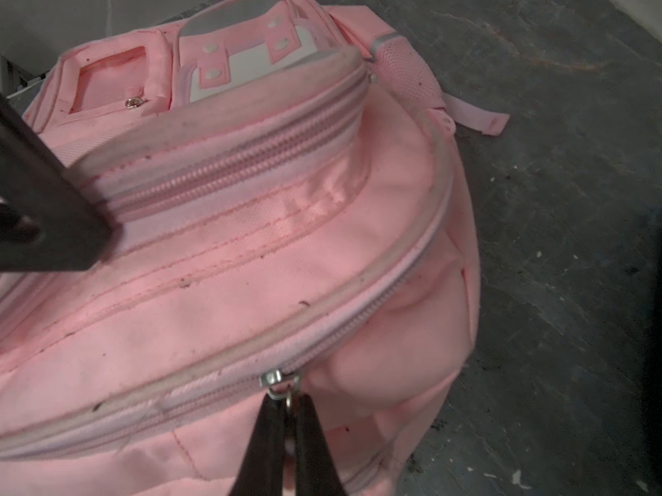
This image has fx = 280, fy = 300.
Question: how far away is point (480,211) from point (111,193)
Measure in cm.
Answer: Approximately 28.2 cm.

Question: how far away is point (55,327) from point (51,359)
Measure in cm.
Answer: Approximately 1.0 cm.

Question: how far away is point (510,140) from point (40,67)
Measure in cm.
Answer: Approximately 66.1 cm.

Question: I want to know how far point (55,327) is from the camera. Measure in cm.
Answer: It's roughly 8.4 cm from the lens.

